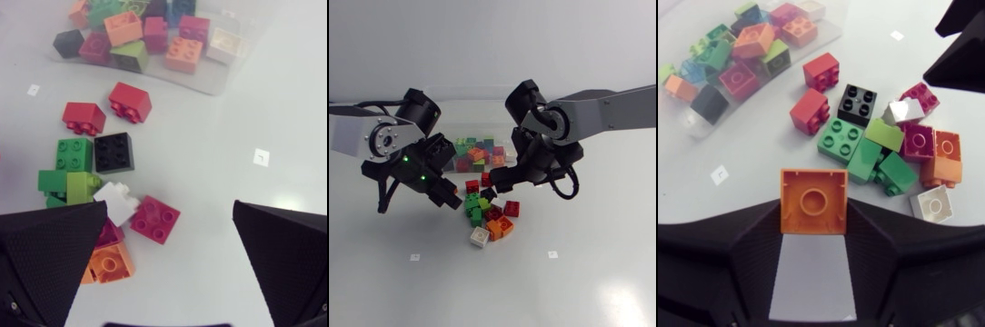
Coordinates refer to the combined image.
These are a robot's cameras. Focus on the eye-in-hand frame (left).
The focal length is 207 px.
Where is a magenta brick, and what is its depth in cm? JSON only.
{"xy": [154, 219], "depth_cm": 15.9}
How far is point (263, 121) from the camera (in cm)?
19.6
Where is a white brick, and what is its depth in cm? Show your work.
Location: (116, 202)
Endpoints: (104, 184), (130, 218)
Size in the image = √((130 − 104)² + (218 − 184)²) = 43 px
Physical size ≈ 3.3 cm
Depth = focal length × physical size / size in the image = 207 × 3.3 / 43 = 15.9 cm
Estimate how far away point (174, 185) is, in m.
0.185
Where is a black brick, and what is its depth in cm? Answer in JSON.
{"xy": [113, 152], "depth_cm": 17.4}
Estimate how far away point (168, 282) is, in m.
0.165
